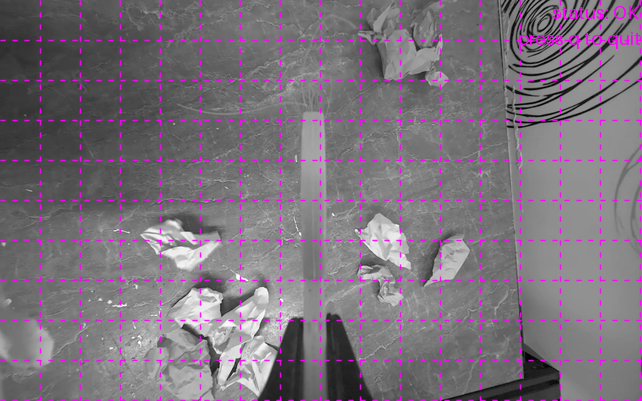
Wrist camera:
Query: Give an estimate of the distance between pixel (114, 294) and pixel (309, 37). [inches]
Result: 14.3 inches.
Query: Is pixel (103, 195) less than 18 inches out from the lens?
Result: Yes.
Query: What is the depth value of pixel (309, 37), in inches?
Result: 11.5 inches.
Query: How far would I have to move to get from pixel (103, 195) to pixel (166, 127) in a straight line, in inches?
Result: 3.7 inches.
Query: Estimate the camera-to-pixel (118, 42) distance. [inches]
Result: 9.4 inches.
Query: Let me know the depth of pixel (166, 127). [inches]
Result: 9.8 inches.
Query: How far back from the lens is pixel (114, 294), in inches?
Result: 9.1 inches.
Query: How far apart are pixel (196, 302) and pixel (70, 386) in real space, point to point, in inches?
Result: 5.7 inches.
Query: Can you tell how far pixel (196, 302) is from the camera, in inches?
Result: 9.3 inches.
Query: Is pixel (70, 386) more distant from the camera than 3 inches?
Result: Yes.
